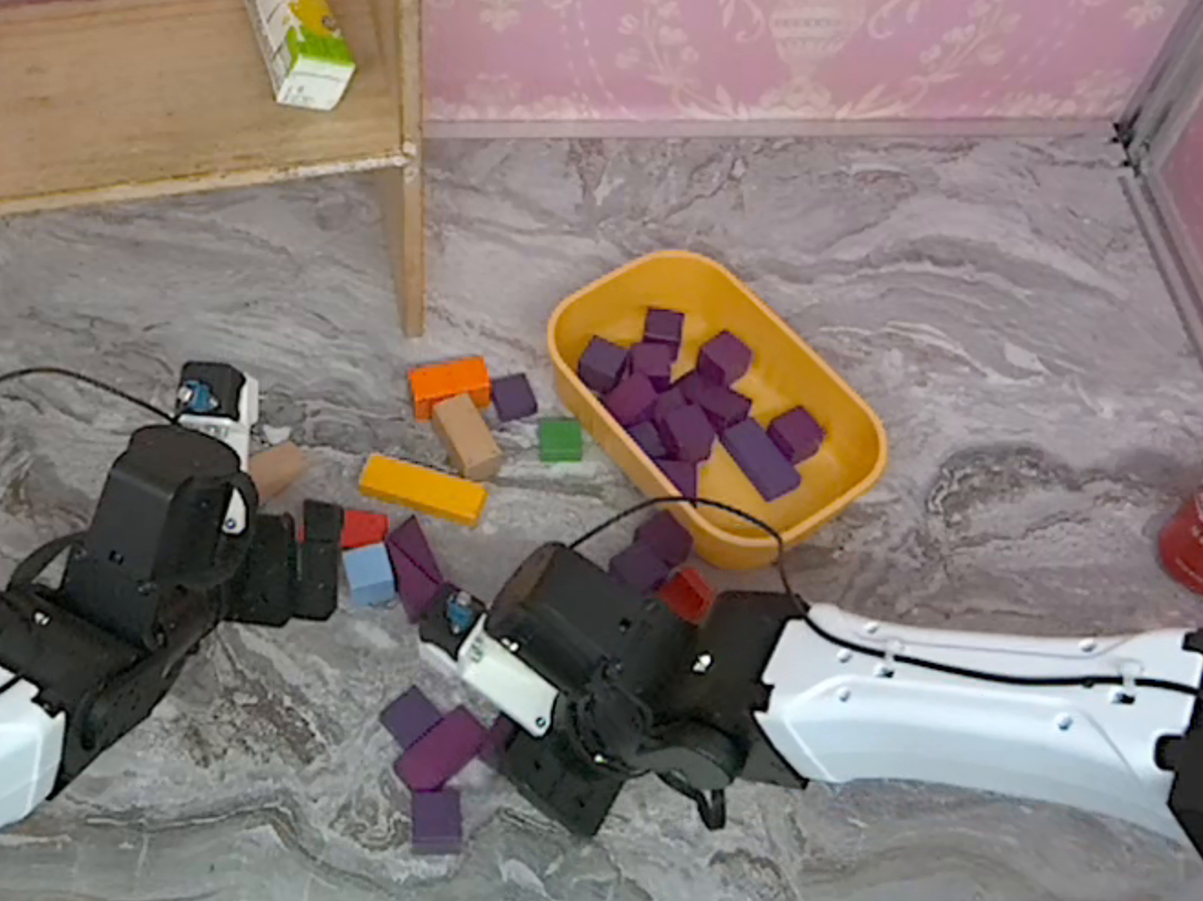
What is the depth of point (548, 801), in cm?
75.1
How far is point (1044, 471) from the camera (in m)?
1.009
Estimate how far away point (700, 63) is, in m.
1.208
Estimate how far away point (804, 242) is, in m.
1.153
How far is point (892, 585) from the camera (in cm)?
95.5
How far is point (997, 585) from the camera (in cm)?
95.7
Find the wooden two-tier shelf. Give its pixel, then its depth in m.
(85, 97), 0.960 m
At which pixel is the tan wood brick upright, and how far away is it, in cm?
(462, 425), 101.1 cm
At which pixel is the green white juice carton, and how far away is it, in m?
(303, 46), 0.912 m
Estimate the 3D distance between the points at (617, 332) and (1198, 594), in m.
0.440
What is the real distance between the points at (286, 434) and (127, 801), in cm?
28.4
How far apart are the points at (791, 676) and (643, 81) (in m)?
0.718
